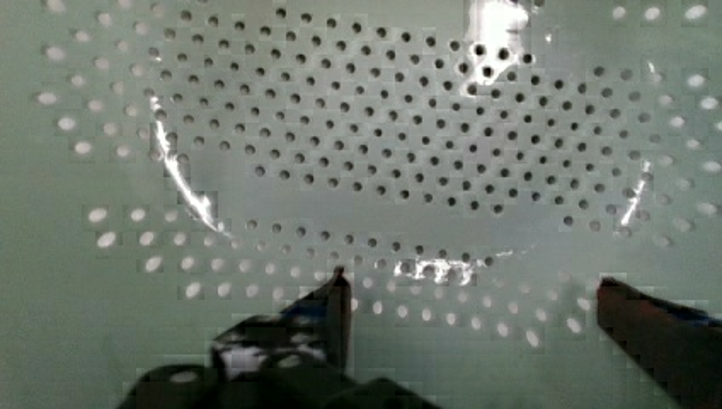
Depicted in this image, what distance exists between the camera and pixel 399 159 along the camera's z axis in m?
0.19

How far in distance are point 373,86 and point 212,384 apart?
0.388ft

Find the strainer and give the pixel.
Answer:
(383, 154)

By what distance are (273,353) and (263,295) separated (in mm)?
85

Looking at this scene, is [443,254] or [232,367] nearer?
[232,367]

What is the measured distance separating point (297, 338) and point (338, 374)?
1.8 cm

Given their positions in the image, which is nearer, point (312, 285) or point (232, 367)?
point (232, 367)

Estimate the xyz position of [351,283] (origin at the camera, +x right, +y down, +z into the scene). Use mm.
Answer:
(-6, 31, 190)

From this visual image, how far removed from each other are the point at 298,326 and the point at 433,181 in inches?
3.27

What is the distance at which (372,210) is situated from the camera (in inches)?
7.38

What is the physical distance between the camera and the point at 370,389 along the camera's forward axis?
0.286ft

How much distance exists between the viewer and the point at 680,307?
0.446ft

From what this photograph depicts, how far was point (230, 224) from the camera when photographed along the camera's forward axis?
0.19m

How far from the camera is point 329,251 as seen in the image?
0.622ft

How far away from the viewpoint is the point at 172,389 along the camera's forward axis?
0.09 m

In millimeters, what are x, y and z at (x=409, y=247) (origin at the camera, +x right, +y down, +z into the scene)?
(15, 18, 188)

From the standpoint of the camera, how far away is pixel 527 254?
0.613 ft
